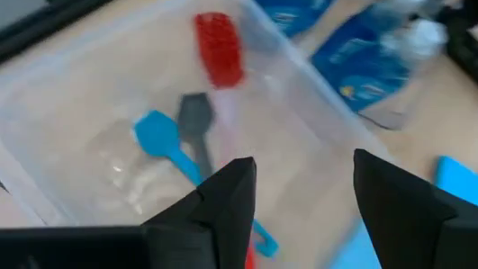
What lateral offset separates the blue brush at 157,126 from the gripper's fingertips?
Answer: 128 mm to the left
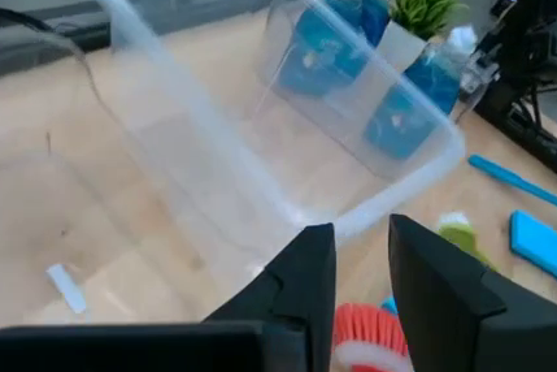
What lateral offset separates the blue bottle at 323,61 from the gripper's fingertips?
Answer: 5 mm to the left
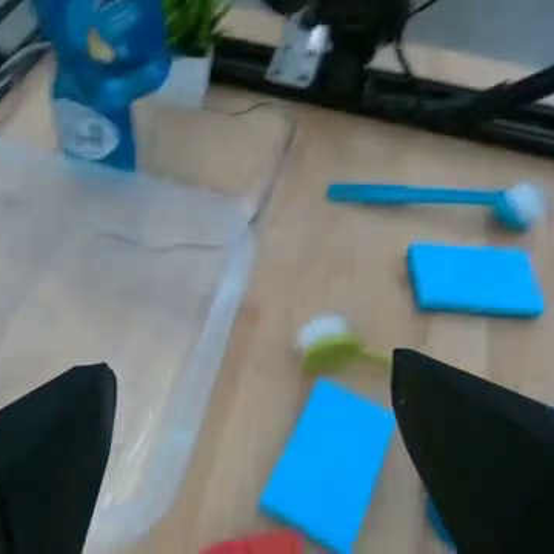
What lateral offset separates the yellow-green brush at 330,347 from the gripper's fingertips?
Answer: 82 mm to the right
